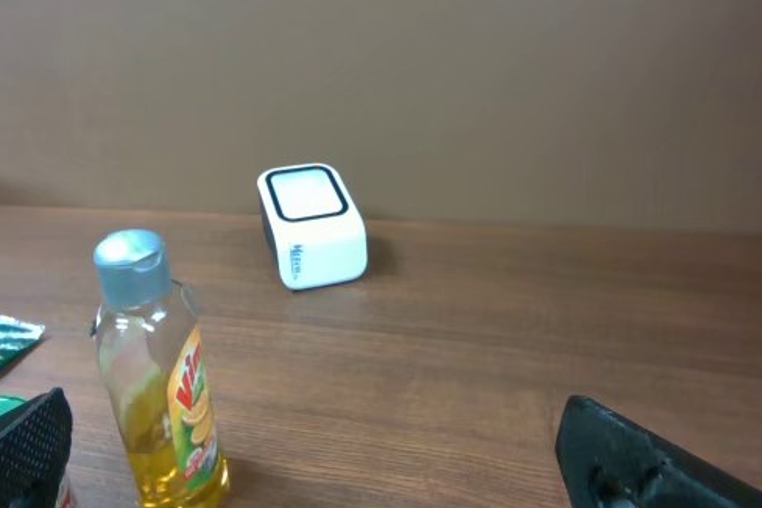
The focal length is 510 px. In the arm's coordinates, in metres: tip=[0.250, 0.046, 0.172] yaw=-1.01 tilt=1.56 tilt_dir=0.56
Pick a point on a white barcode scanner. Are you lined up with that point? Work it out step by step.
White barcode scanner: at (313, 225)
Spot straight below the gripper: below the image
Error right in the image: about -0.007 m
Error up in the image: about 0.369 m
Image right, in the arm's axes = (cos(yaw), sin(yaw)) = (cos(-1.01), sin(-1.01)) = (0.532, -0.847)
Image up, in the arm's axes = (-sin(yaw), cos(yaw)) = (0.847, 0.532)
Move = error right * image right + error up * image up = -0.007 * (0.532, -0.847) + 0.369 * (0.847, 0.532) = (0.309, 0.202) m
Target = tip + move = (0.250, 0.046) + (0.309, 0.202) = (0.559, 0.248) m
Length of the move = sqrt(0.309^2 + 0.202^2) = 0.369 m
Lined up (within 0.02 m)? 0.369 >= 0.02, so no
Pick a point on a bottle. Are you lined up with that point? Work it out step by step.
Bottle: at (151, 360)
Spot straight below the gripper: below the image
Error right in the image: about -0.076 m
Error up in the image: about 0.110 m
Image right, in the arm's axes = (cos(yaw), sin(yaw)) = (cos(-1.01), sin(-1.01)) = (0.532, -0.847)
Image up, in the arm's axes = (-sin(yaw), cos(yaw)) = (0.847, 0.532)
Move = error right * image right + error up * image up = -0.076 * (0.532, -0.847) + 0.110 * (0.847, 0.532) = (0.053, 0.123) m
Target = tip + move = (0.250, 0.046) + (0.053, 0.123) = (0.303, 0.169) m
Length of the move = sqrt(0.053^2 + 0.123^2) = 0.134 m
Lined up (within 0.02 m)? 0.134 >= 0.02, so no
